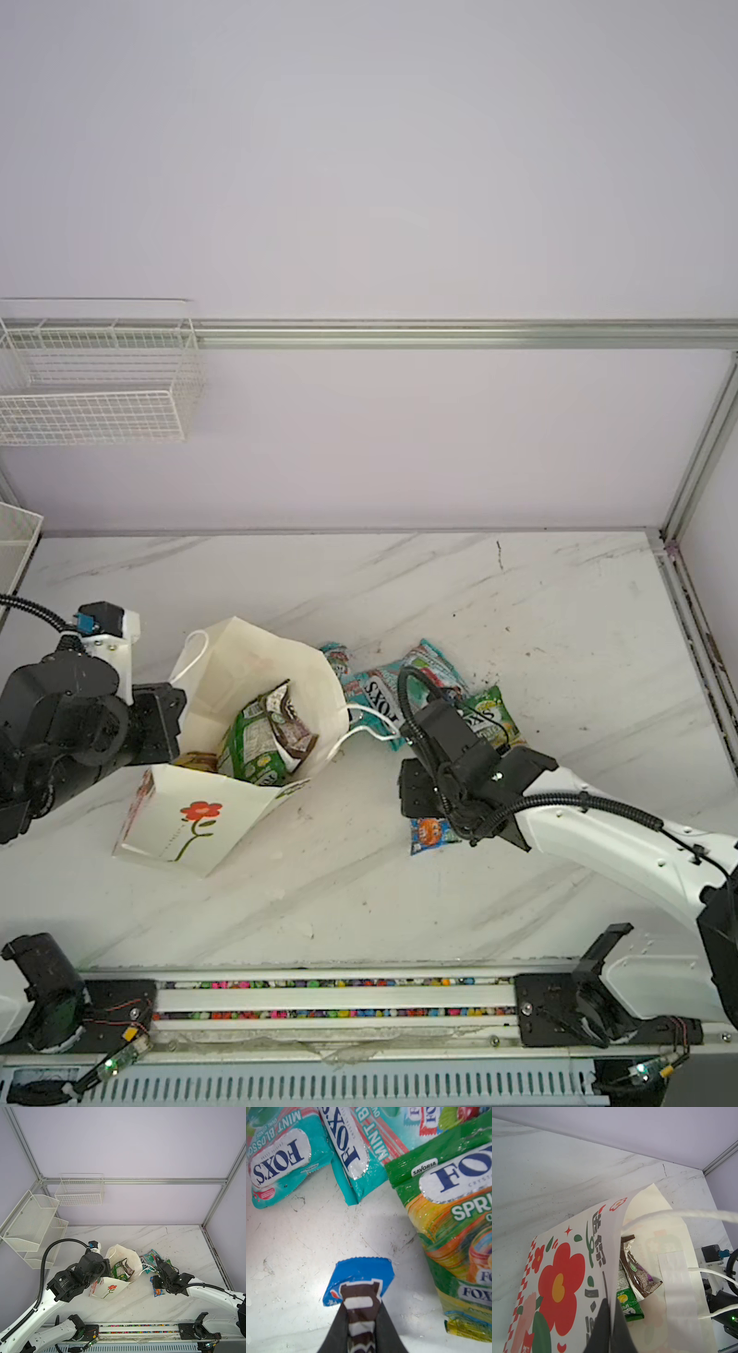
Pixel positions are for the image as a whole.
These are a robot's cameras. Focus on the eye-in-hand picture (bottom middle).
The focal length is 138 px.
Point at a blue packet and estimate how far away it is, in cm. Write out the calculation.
Location: (362, 1271)
Opposite edges: (328, 1284), (393, 1272)
Apparent size = sqrt((393 - 328)^2 + (1284 - 1272)^2) = 66 px
Physical size ≈ 4.2 cm
Distance = focal length * physical size / apparent size = 138 * 4.2 / 66 = 8.8 cm
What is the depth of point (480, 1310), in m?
0.102
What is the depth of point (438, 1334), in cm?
13.1
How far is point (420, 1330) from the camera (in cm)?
13.6
